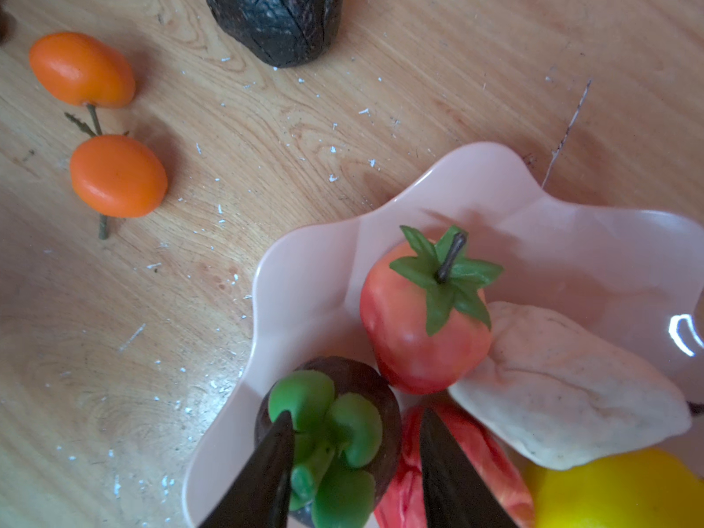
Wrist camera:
> What is the distance between the camera and the red strawberry at pixel (406, 338) in centimetres? Return JSON.
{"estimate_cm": 11.5}
> Does the spot at pixel (617, 223) or the spot at pixel (667, 46) sit farther from the camera? Return JSON.
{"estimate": "spot at pixel (667, 46)"}
> distance camera the smooth yellow lemon at pixel (621, 489)
Report lengths in centimetres. Return JSON.
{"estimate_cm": 12.2}
> Range to the spot at pixel (129, 315) in centimetres? Return JSON.
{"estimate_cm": 19.0}
